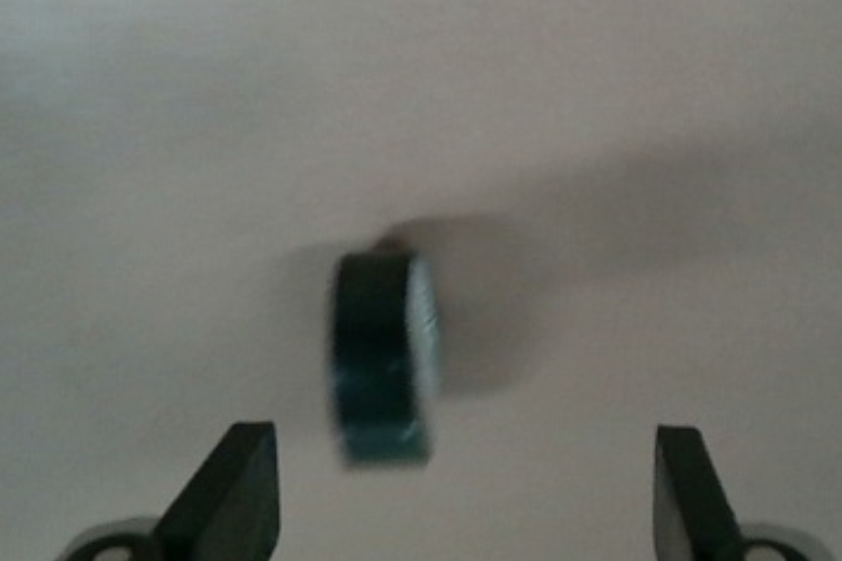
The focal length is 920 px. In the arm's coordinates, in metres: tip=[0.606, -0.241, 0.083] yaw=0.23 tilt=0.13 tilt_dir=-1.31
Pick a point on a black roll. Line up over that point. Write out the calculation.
Black roll: at (384, 358)
Going straight down, the gripper lands at: (480, 323)
Error right in the picture ≈ -0.019 m
Error up in the picture ≈ 0.011 m (as if seen from straight overhead; perspective puts the point's pixel below the landing spot)
Picture right, in the arm's axes = (cos(yaw), sin(yaw)) = (cos(0.23), sin(0.23)) = (0.974, 0.228)
Picture up, in the arm's axes = (-sin(yaw), cos(yaw)) = (-0.228, 0.974)
Move = error right × picture right + error up × picture up = -0.019 × (0.974, 0.228) + 0.011 × (-0.228, 0.974) = (-0.021, 0.006) m
New position = tip + move = (0.606, -0.241) + (-0.021, 0.006) = (0.585, -0.235) m
Length of the move = √((-0.021)² + 0.006²) = 0.022 m
Lined up to begin with (within 0.02 m)? 0.022 ≥ 0.02, so no
